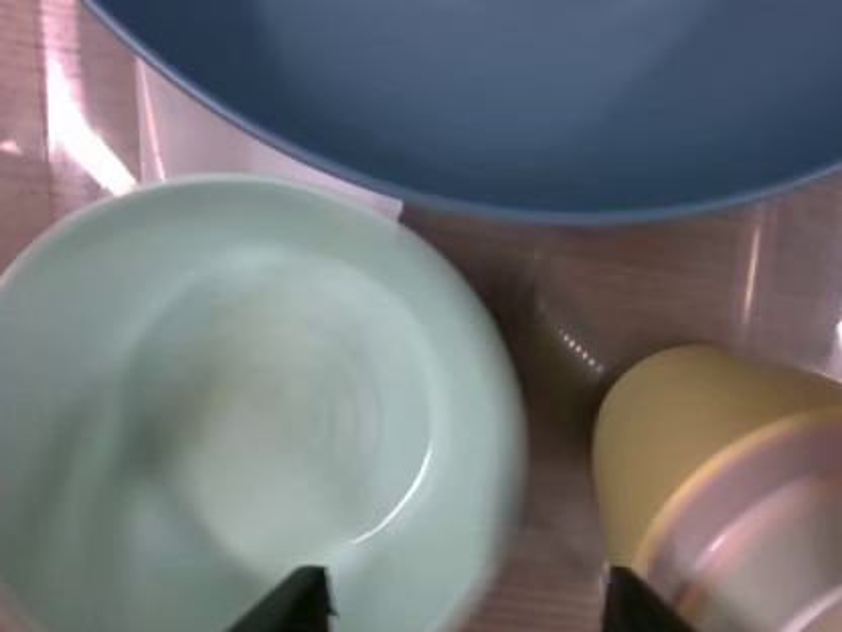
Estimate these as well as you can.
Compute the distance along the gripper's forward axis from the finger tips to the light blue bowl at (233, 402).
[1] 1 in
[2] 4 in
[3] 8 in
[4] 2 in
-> 2
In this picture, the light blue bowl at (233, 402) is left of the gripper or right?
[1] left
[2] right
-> 1
